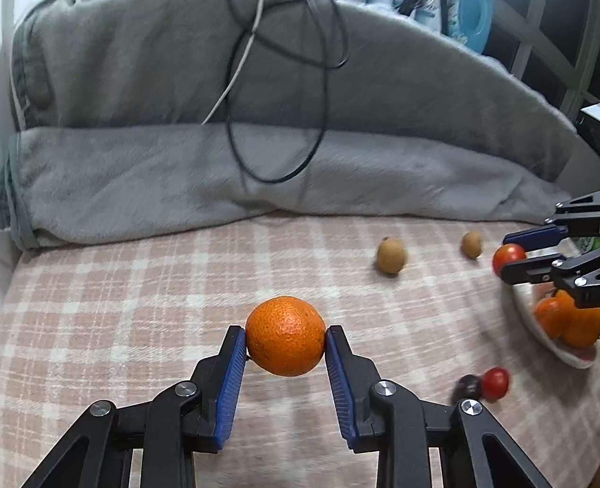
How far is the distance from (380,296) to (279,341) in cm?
13.2

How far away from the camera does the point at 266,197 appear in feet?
0.797

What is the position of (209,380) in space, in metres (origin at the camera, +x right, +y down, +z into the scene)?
(-0.028, 0.042, 0.080)

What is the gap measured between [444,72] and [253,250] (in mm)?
269

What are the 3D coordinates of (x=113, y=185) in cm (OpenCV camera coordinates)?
(-15.1, -5.0, 19.8)

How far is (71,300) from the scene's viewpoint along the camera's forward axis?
6.26 inches

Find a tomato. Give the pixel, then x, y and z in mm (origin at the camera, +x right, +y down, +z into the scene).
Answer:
[507, 255], at (160, 6, 182)

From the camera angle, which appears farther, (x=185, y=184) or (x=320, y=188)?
(x=320, y=188)

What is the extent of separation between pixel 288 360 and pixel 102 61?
257 millimetres

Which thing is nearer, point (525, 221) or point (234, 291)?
point (234, 291)

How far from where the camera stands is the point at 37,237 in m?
0.166

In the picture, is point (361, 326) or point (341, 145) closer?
point (361, 326)

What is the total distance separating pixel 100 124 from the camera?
200mm

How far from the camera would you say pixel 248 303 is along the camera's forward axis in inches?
7.58

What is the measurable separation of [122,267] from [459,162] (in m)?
0.363

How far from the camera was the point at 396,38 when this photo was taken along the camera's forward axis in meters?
0.211

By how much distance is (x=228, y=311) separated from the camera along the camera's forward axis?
0.605 feet

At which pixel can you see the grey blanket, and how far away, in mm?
(197, 172), 219 mm

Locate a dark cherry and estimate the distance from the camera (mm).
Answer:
[467,387], 154 mm

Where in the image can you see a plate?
(542, 338)

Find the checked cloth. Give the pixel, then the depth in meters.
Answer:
(103,323), 0.156 meters

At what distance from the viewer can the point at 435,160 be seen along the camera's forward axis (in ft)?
0.939
